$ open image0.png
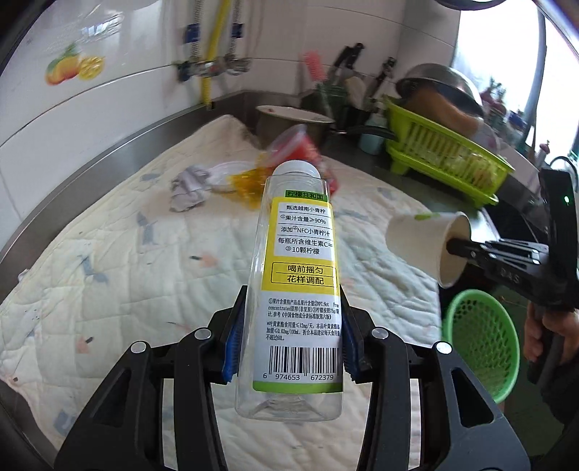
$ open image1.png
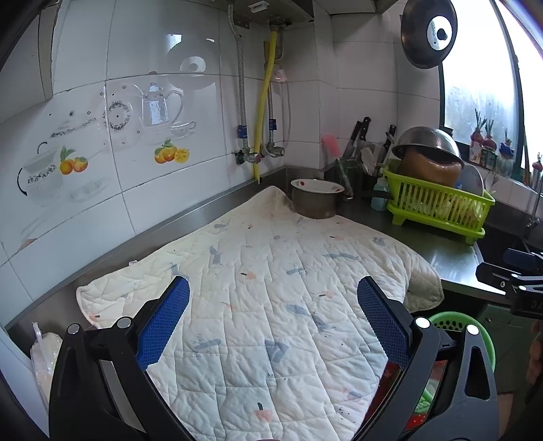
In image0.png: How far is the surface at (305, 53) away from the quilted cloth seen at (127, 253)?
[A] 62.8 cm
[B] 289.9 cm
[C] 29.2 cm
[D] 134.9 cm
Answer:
A
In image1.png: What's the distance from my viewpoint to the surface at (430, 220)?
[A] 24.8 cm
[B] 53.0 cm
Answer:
B
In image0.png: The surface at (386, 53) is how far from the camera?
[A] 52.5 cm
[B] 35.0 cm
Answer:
A
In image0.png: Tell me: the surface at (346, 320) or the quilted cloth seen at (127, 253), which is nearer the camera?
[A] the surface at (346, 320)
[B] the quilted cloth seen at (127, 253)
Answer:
A
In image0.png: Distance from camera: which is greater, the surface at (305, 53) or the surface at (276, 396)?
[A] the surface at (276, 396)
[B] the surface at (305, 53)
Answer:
B
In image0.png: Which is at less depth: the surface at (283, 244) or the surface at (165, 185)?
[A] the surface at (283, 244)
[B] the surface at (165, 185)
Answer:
A
